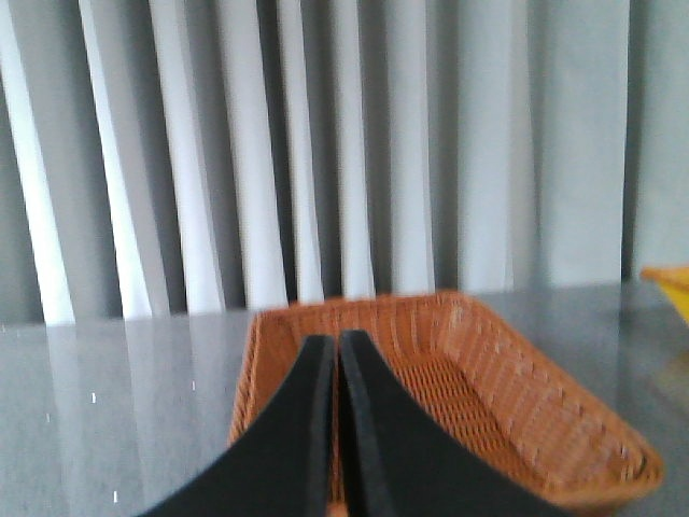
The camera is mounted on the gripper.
Camera-to-spot at pixel (419,157) range? Use centimeters. No need to be exact. Spell it out. -> Seventy-seven centimetres.
Identify the one closer to the camera: the spot at pixel (504,363) or the spot at pixel (596,248). -> The spot at pixel (504,363).
Which of these two is further from the camera: the spot at pixel (45,409), the spot at pixel (134,69)? -> The spot at pixel (134,69).
